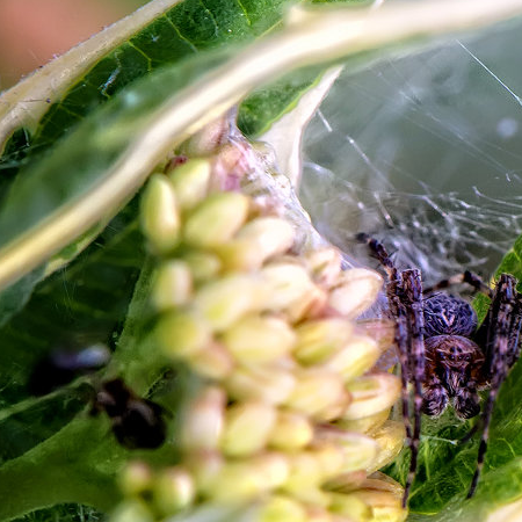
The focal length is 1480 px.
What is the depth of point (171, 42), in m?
0.109
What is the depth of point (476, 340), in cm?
12.7
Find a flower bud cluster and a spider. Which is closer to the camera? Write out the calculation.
Flower bud cluster: at (266, 400), depth ≈ 9.5 cm
Spider: at (449, 348), depth ≈ 12.4 cm
Depths: 9.5 < 12.4
Answer: flower bud cluster
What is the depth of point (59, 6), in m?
0.177
